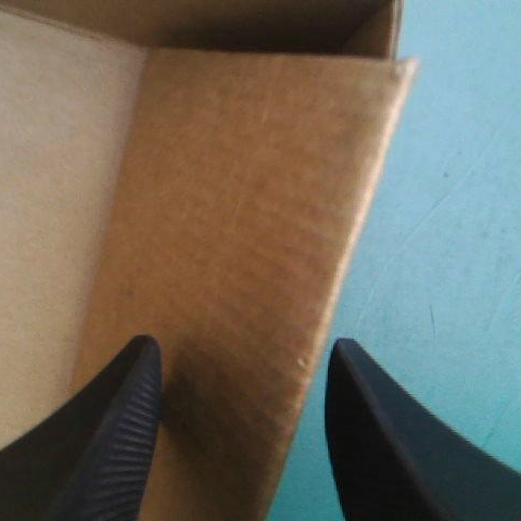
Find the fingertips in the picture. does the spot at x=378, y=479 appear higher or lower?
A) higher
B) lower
B
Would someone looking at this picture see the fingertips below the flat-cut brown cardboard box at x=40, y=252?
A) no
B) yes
B
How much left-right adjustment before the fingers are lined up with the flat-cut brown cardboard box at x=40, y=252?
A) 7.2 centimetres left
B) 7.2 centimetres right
A
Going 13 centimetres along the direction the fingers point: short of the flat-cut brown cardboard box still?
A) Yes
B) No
B
